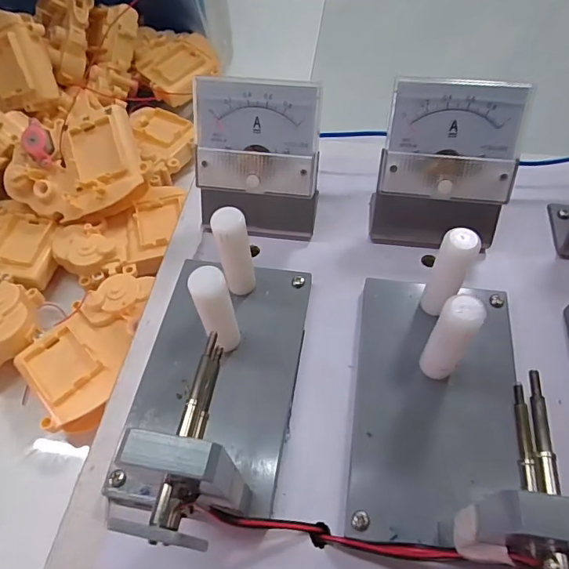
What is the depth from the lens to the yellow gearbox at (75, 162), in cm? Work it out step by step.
Edge pixels: (3, 178), (144, 179)
Real span across the view ~ 10.0 cm
Apparent span = sqrt((144 - 3)**2 + (179 - 178)**2) = 141 px
Focal length ~ 450 px
Distance from the camera = focal length * real span / apparent span = 450 * 10.0 / 141 = 31.9 cm
